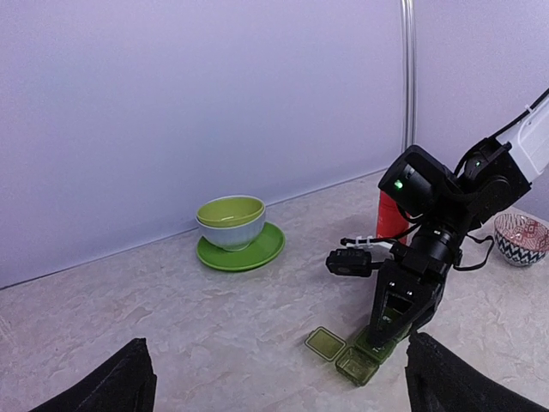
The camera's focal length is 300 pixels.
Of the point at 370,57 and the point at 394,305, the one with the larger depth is the point at 370,57.
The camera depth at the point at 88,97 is forty-four centimetres.
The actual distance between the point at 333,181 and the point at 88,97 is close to sixty-one centimetres.
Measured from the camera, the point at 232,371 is thirty centimetres away.
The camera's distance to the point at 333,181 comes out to seventy-nine centimetres.
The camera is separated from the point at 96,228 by fifty-two centimetres.
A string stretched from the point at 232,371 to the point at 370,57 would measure seventy-seven centimetres.
